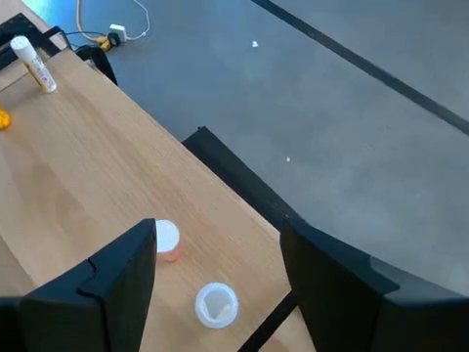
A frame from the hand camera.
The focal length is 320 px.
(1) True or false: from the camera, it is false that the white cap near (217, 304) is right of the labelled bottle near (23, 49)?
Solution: false
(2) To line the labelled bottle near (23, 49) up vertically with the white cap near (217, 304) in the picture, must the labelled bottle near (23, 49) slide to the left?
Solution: no
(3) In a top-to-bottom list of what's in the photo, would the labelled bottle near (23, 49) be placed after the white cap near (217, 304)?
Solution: no
